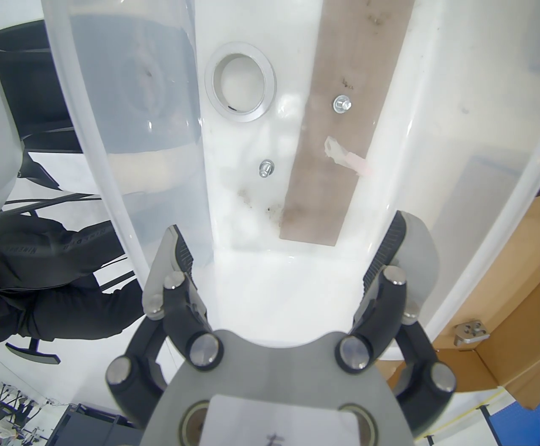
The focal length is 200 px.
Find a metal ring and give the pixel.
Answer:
(242, 114)

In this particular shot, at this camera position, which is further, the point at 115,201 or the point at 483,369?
the point at 483,369

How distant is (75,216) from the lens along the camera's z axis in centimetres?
111.9

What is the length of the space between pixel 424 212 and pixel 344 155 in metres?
0.104

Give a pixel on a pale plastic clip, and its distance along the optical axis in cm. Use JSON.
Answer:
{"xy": [347, 157], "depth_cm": 17.0}

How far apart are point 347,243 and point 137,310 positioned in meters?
0.929

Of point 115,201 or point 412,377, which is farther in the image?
point 115,201

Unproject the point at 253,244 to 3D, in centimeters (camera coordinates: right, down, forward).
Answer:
(-1.6, 2.4, 22.8)

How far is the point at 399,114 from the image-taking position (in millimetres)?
150

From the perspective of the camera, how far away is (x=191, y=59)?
136mm

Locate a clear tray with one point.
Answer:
(466,177)

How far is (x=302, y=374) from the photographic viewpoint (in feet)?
0.180

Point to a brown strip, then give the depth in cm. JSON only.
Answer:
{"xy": [358, 62], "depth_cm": 13.4}

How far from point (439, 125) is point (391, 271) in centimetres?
15.2

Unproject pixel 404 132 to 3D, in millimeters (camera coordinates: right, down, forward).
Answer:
(111, -74, 157)

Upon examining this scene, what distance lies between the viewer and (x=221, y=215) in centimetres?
21.0

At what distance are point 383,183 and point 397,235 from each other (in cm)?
11.1

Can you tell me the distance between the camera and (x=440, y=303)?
124 millimetres

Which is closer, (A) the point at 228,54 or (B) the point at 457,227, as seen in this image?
(A) the point at 228,54

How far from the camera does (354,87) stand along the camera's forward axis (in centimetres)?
14.2

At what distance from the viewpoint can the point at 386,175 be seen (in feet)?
0.582
